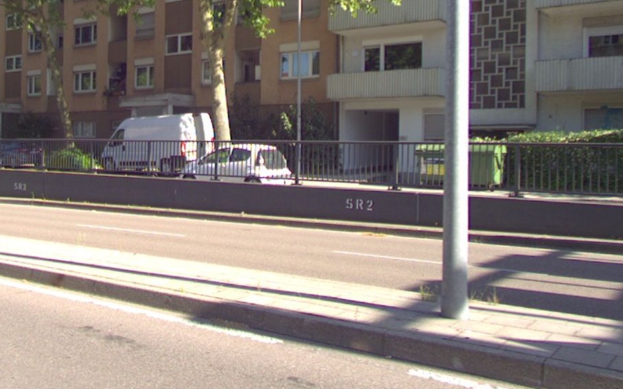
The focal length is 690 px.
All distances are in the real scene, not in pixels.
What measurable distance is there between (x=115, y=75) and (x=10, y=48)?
10.2 m

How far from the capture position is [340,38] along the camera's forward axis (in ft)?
98.1

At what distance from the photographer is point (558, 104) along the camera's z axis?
85.3ft

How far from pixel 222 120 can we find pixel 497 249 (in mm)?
16346

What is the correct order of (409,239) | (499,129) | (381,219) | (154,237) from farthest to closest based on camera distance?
(499,129) > (381,219) > (409,239) > (154,237)

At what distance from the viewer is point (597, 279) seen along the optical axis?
9257mm

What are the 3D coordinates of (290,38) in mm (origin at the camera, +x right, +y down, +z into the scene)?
(-966, -6872, 31391)

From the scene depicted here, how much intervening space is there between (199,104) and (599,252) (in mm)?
24607

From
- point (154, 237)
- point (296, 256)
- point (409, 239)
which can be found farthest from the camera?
point (409, 239)

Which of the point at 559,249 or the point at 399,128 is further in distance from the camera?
the point at 399,128

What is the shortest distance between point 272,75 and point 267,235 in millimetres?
19069

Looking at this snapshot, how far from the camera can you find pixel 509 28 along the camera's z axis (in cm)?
2655

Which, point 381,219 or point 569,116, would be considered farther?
point 569,116

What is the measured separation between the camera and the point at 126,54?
121ft

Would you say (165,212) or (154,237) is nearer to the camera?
(154,237)

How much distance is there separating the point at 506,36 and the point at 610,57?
486 cm

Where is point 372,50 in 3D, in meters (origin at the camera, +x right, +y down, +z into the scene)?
(2.45, -5.84, 29.45)

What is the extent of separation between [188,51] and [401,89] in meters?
14.8

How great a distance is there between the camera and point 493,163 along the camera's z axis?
74.6ft

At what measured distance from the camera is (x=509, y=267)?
10199 millimetres

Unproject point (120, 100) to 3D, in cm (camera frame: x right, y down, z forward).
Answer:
(-973, -466, 3433)

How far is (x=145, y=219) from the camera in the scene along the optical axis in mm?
17576

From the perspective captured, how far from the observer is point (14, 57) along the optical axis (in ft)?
139
